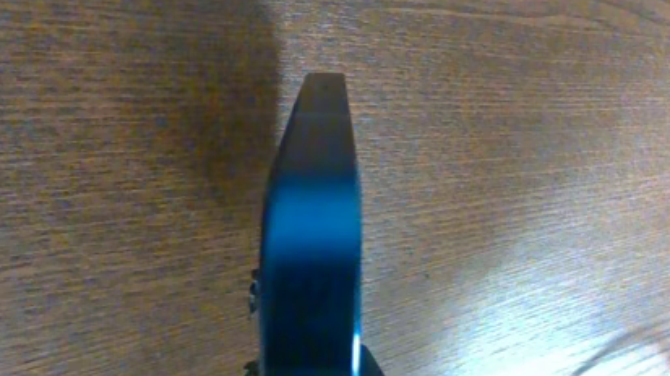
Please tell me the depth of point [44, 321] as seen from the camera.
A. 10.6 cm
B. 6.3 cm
A
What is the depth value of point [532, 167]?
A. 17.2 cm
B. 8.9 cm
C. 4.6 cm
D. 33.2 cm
A
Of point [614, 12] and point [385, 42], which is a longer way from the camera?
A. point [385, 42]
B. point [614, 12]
B
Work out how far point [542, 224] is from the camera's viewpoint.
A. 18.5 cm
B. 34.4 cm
A
